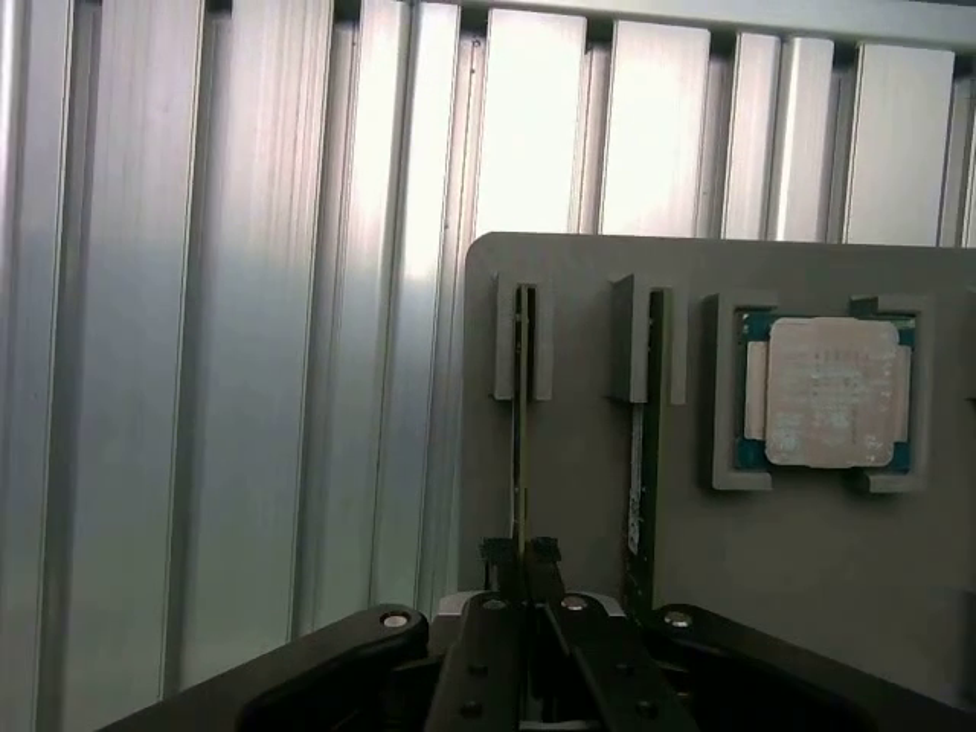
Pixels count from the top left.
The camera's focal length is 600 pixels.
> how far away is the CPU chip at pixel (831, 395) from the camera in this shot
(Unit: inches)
about 6.7in
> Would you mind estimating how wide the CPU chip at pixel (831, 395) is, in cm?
about 4.8cm
